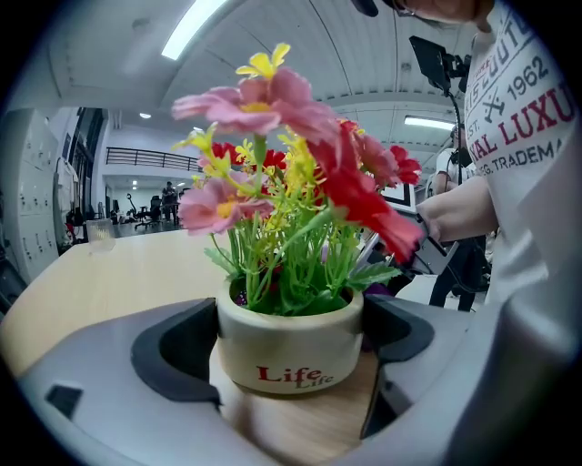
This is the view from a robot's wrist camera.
What is the range offset of the spot at pixel (332, 107) behind the spot at pixel (376, 247)? 181.2 cm
Distance, the spot at pixel (332, 107) to the spot at pixel (376, 247)? 303.7 cm
